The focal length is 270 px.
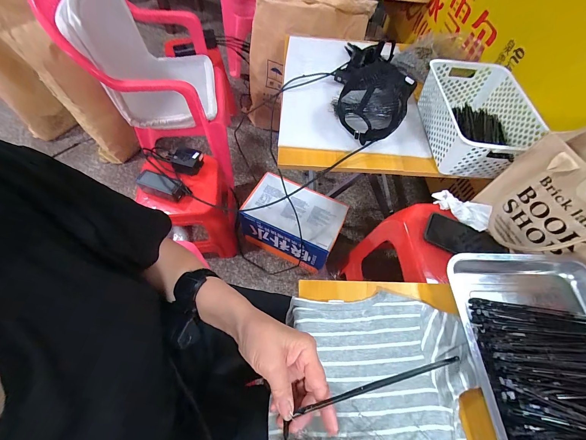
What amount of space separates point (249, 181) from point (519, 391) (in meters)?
1.051

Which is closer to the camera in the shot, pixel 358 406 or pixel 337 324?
pixel 358 406

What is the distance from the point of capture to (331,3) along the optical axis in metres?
0.944

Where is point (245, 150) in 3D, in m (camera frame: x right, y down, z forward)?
(-0.226, -0.333, 1.276)

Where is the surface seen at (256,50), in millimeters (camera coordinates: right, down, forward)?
(-151, -698, 1100)

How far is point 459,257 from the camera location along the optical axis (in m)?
0.423

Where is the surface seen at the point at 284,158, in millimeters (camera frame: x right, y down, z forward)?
(-23, -160, 691)

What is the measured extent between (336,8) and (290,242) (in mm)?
858

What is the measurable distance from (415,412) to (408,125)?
2.080 ft

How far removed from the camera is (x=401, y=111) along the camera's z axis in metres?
0.689

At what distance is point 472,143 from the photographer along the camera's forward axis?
534mm

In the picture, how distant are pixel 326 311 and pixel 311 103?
571 millimetres

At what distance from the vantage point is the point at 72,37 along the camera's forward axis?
0.643m

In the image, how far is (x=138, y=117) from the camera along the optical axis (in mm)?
835

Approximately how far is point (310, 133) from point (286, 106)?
11.3cm

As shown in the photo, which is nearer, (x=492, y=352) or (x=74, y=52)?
(x=492, y=352)

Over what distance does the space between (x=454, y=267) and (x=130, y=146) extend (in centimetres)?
120.8

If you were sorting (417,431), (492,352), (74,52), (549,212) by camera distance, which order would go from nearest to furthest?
1. (417,431)
2. (492,352)
3. (549,212)
4. (74,52)

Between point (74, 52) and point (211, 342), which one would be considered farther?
point (74, 52)

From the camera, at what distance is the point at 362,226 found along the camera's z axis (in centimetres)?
112.1

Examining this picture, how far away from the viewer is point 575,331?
40.3 cm

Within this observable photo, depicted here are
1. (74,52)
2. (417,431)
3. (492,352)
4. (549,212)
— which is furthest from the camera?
(74,52)

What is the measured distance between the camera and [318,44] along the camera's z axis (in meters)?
0.881
